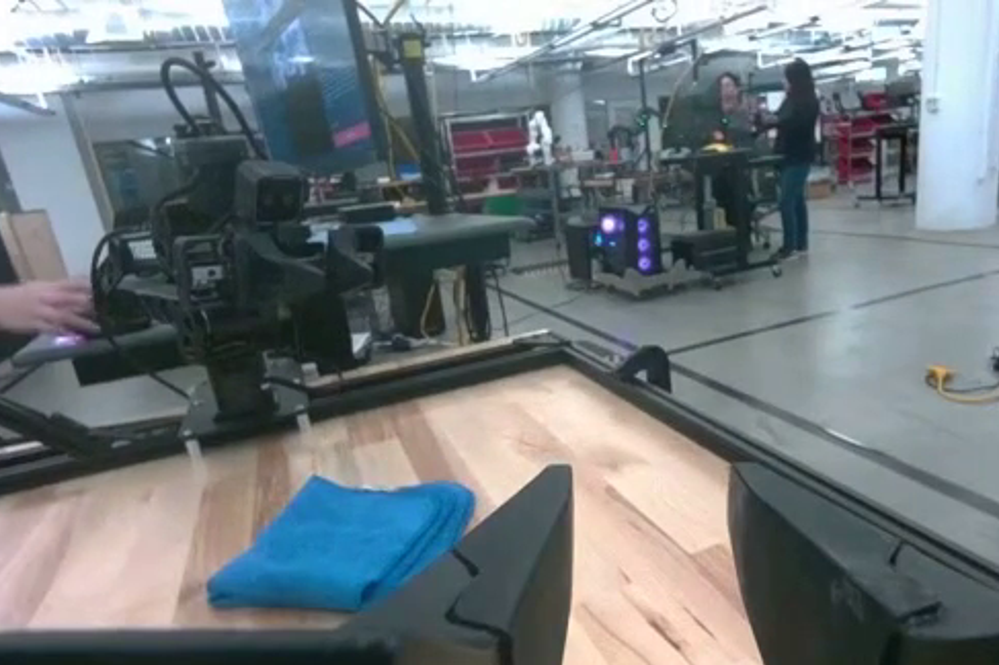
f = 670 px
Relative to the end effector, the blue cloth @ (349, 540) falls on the left.
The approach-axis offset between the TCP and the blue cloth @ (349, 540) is 0.29m.
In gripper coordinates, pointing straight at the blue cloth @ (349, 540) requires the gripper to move down.
